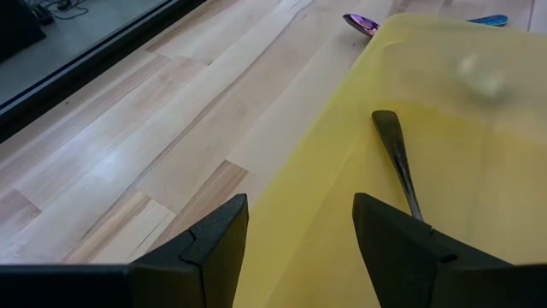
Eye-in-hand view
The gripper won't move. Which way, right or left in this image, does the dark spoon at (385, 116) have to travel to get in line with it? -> Left.
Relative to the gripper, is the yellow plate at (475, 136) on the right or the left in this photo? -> Right.
